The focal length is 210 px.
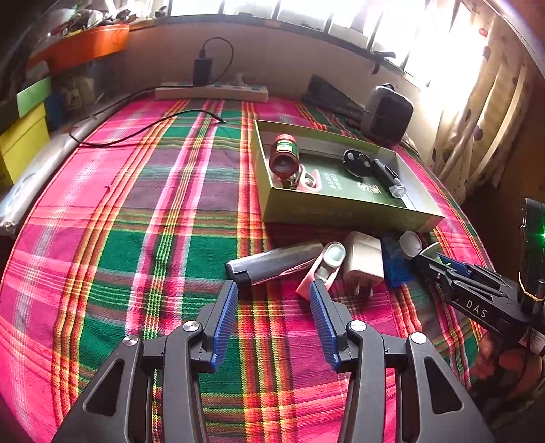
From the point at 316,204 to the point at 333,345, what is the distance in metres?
0.12

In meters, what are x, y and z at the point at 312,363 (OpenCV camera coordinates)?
(0.026, 0.085, 0.115)

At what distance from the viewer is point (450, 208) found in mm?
316

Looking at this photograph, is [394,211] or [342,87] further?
[342,87]

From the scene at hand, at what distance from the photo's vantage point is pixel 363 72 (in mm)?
433

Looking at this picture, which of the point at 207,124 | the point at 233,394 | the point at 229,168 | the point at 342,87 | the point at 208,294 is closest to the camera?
the point at 233,394

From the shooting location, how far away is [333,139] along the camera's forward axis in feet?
0.89

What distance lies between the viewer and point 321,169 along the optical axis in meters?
0.25

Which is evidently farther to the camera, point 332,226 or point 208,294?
point 332,226

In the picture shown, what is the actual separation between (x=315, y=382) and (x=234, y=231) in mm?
128

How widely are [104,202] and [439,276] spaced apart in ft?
1.07

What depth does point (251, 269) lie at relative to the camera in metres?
0.14

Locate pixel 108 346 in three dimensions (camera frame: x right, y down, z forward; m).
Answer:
(-0.105, 0.074, 0.089)

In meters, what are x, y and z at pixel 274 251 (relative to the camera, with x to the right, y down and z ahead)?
(0.002, 0.015, 0.154)

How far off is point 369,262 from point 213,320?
0.414 feet

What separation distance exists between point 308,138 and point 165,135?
0.20 m

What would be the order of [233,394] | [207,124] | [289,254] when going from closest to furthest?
[233,394] → [289,254] → [207,124]

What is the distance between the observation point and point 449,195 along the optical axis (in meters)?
0.36

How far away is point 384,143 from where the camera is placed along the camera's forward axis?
0.41 m

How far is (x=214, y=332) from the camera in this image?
74mm

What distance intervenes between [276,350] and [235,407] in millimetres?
47

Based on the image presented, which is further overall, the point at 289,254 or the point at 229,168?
the point at 229,168

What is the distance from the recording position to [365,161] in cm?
26.5
